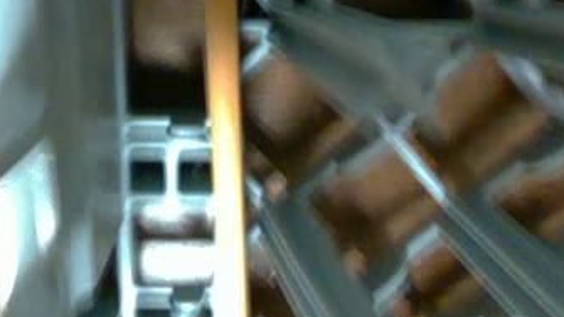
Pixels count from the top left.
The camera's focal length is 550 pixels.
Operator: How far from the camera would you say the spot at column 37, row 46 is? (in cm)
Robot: 8.5
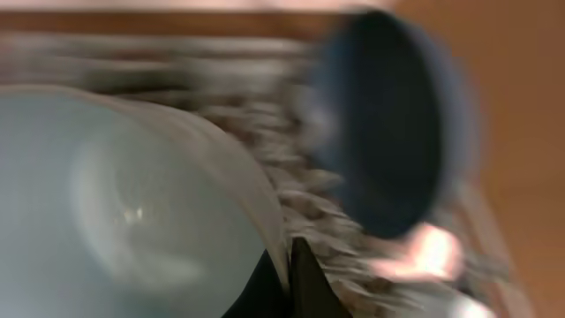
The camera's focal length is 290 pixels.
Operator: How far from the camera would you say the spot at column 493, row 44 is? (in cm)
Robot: 46.3
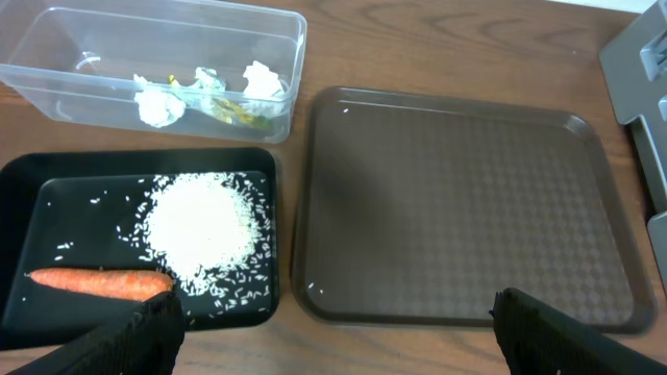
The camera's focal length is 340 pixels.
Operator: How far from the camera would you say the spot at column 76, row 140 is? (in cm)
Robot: 40.4
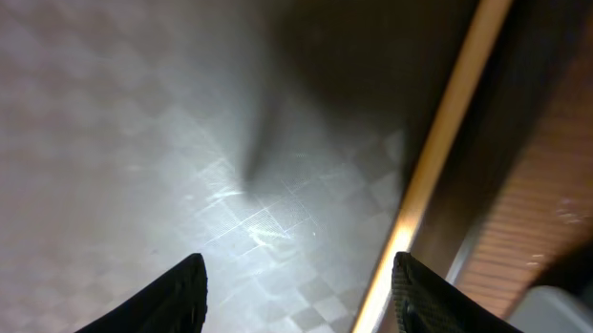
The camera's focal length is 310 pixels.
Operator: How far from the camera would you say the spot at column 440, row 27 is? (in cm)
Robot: 9.4
